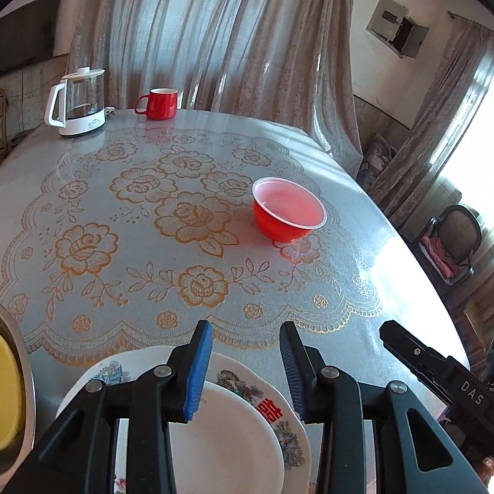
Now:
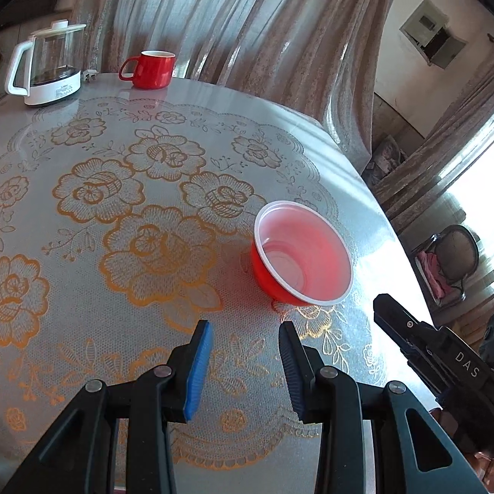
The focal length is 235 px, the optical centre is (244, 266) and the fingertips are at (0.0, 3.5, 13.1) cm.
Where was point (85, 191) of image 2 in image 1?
[134, 186]
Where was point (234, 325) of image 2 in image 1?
[248, 253]
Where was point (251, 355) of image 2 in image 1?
[261, 271]
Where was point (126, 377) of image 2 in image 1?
[176, 282]
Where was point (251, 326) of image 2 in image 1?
[260, 254]
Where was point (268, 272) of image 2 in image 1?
[267, 214]
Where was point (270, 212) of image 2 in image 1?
[262, 184]
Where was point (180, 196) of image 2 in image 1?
[201, 186]
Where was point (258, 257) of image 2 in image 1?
[259, 207]
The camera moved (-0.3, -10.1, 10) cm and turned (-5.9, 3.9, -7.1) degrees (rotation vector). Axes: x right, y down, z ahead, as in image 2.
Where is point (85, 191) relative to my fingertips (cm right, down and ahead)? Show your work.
In image 1: (134, 186)
Lens distortion: noticeable, but triangulation still works here
Without the rotation = (134, 186) rotated by (5.9, -3.9, 7.1) degrees = (122, 139)
Parallax in y = 139 - 191 = -52 px
Pixels from centre = 139 - 266 = -127 px
Depth = (focal length * move down - pixels from centre * move ahead) / parallax = (235 * (-10.1) - (-127) * 10) / (-52) = (-2373.5 - (-1270)) / (-52) = -1103.5 / (-52) = 21.2 cm
Right of the camera: about -18.2 cm
Down from the camera: about -8.5 cm
From the fingertips = (right, down, depth) - fingertips = (-18.2, -8.5, 21.2) - (0.0, 3.5, 13.1) = (-18.2, -12.0, 8.1) cm
Between the fingers? no
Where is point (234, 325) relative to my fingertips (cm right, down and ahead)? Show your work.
In image 1: (248, 253)
Lens distortion: small
Without the rotation = (248, 253) rotated by (5.9, -3.9, 7.1) degrees = (235, 228)
Parallax in y = 228 - 325 = -97 px
Pixels from centre = 228 - 266 = -38 px
Depth = (focal length * move down - pixels from centre * move ahead) / parallax = (235 * (-10.1) - (-38) * 10) / (-97) = (-2373.5 - (-380)) / (-97) = -1993.5 / (-97) = 20.6 cm
Right of the camera: about -0.9 cm
Down from the camera: about 5.3 cm
From the fingertips = (right, down, depth) - fingertips = (-0.9, 5.3, 20.6) - (0.0, 3.5, 13.1) = (-0.9, 1.8, 7.5) cm
Between the fingers? no
